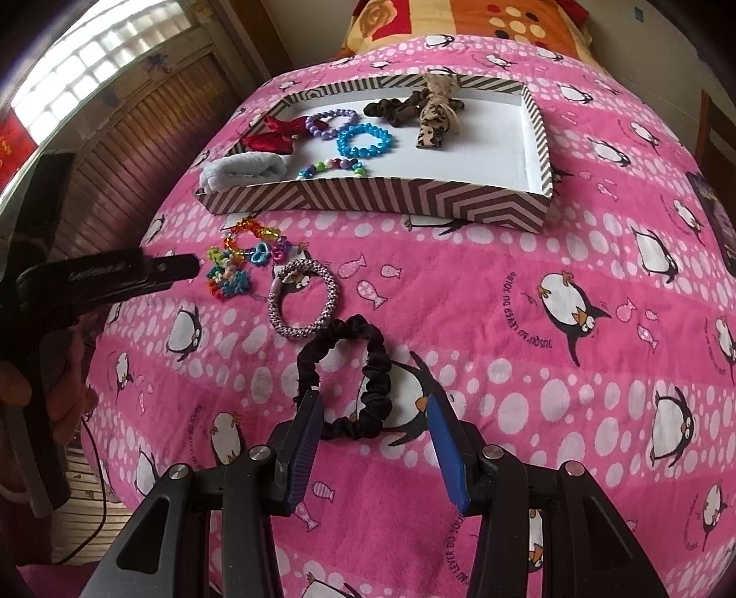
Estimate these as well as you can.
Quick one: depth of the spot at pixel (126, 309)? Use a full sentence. The camera sees the spot at pixel (126, 309) at a depth of 256 mm.
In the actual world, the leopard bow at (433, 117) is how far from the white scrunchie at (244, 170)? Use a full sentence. The segment joining the leopard bow at (433, 117) and the white scrunchie at (244, 170) has a length of 178 mm.
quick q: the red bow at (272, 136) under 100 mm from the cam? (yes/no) no
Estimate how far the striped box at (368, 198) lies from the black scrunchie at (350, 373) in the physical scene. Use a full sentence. Going straight from the black scrunchie at (350, 373) to the striped box at (368, 198) covers 123 mm.
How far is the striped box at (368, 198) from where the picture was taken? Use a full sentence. Along the camera's viewing axis, the striped box at (368, 198) is 190 mm out.
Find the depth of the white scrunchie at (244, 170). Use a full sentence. The white scrunchie at (244, 170) lies at roughly 217 mm from the camera.
